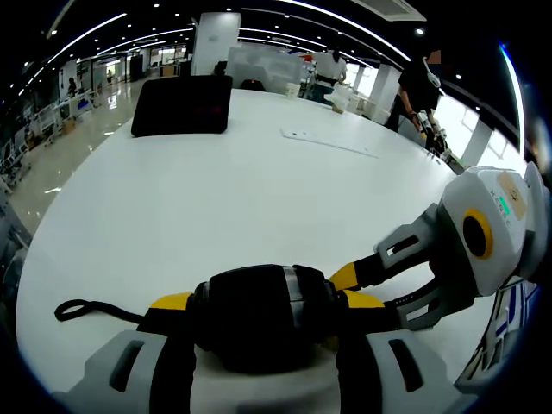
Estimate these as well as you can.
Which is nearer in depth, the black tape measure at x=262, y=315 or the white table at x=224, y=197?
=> the black tape measure
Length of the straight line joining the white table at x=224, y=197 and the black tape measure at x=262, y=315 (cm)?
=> 18.8 centimetres
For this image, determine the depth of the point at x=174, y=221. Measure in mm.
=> 193 millimetres
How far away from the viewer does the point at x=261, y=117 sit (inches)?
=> 19.2 inches
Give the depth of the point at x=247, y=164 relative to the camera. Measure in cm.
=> 29.8 centimetres
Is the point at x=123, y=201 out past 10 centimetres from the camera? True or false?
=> true
